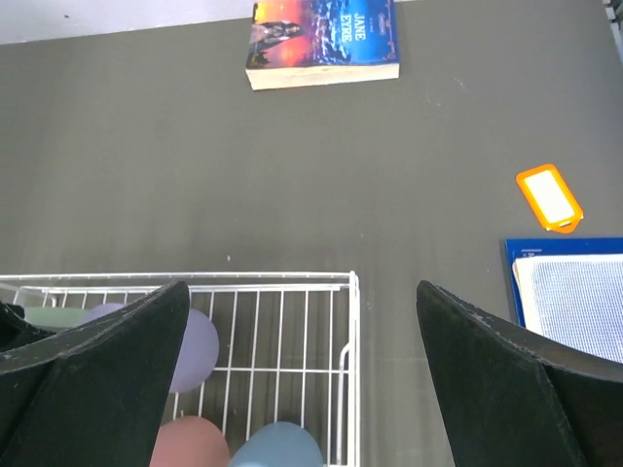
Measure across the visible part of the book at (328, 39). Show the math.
True size: about 21.1 cm
Edge pixels: (249, 46), (397, 34)
Apparent size = sqrt((397 - 249)^2 + (46 - 34)^2) = 148 px
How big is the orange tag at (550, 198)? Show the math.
True size: about 8.6 cm
Edge pixels: (533, 169), (570, 232)
Apparent size = sqrt((570 - 533)^2 + (232 - 169)^2) = 73 px
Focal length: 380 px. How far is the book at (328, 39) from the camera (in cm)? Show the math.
Distance = focal length * true size / apparent size = 380 * 21.1 / 148 = 54.2 cm
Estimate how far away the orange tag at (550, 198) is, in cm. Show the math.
Distance = focal length * true size / apparent size = 380 * 8.6 / 73 = 44.8 cm
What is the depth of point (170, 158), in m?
0.542
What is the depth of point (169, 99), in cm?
57.6
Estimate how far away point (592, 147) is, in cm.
46.5
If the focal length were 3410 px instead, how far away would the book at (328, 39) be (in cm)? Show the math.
Distance = focal length * true size / apparent size = 3410 * 21.1 / 148 = 486.2 cm
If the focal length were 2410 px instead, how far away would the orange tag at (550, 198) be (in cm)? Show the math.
Distance = focal length * true size / apparent size = 2410 * 8.6 / 73 = 283.9 cm
